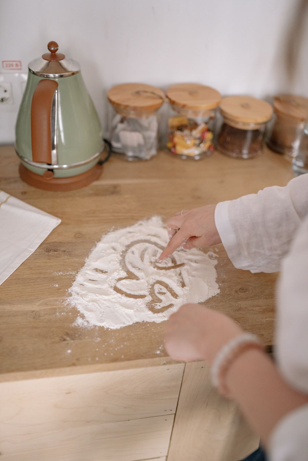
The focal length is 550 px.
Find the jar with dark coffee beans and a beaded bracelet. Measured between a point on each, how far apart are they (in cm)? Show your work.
Jar with dark coffee beans: pixel (243, 126), depth ≈ 102.9 cm
Beaded bracelet: pixel (230, 358), depth ≈ 60.9 cm
Difference in the image plane ≈ 35.0 cm
Depth difference = 102.9 - 60.9 = 42.0 cm
Total distance = √(difference in the image plane² + depth difference²) = √(35.0² + 42.0²) = 54.7 cm
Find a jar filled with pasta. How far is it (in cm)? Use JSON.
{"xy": [191, 120], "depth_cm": 105.5}
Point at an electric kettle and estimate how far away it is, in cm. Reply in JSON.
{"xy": [58, 126], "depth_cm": 87.2}
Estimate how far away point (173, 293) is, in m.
0.803
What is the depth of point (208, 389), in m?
0.780
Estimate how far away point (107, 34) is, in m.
0.981
